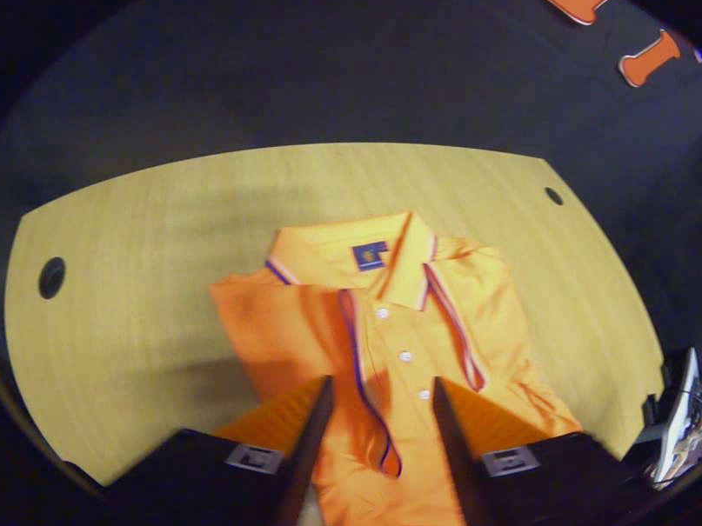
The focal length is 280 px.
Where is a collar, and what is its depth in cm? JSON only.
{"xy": [310, 259], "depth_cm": 26.6}
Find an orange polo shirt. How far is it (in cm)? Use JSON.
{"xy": [379, 304], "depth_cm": 26.3}
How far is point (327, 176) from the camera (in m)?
0.342
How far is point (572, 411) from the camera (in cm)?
25.4
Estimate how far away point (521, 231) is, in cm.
39.6
